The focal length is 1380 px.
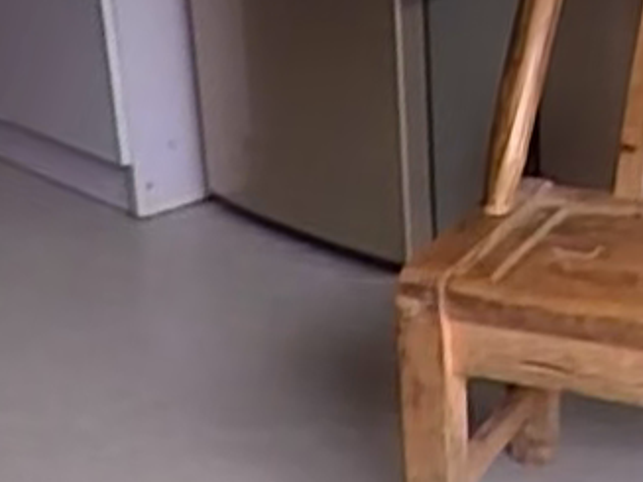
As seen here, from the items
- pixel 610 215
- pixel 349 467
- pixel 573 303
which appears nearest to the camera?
pixel 573 303

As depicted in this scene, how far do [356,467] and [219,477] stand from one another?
16.4 cm

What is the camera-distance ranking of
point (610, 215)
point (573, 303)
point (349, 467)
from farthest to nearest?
point (349, 467) > point (610, 215) > point (573, 303)

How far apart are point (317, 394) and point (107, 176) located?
0.84m

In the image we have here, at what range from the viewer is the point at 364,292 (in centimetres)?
191.5

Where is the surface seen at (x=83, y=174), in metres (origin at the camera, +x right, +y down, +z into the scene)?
(-0.413, -0.117, 2.445)

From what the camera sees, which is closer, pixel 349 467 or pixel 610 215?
pixel 610 215

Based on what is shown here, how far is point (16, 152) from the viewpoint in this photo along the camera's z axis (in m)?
2.65

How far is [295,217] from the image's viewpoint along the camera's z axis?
237.6 cm

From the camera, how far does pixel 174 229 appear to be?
2.30m

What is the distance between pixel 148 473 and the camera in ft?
5.19

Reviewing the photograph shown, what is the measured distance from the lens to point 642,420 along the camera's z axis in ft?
4.79

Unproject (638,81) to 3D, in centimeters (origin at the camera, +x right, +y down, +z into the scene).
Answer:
(27.6, -13.9, 118.6)

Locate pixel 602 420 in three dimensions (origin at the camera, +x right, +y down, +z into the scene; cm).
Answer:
(30.2, 19.3, 147.0)

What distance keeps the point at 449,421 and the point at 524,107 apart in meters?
0.28

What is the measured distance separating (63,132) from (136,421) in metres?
0.89

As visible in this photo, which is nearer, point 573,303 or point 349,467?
point 573,303

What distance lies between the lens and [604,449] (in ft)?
4.82

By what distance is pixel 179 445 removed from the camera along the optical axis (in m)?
1.64

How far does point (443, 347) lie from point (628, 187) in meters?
0.24

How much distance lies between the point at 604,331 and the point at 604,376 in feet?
0.13

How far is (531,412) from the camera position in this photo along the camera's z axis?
1.40m
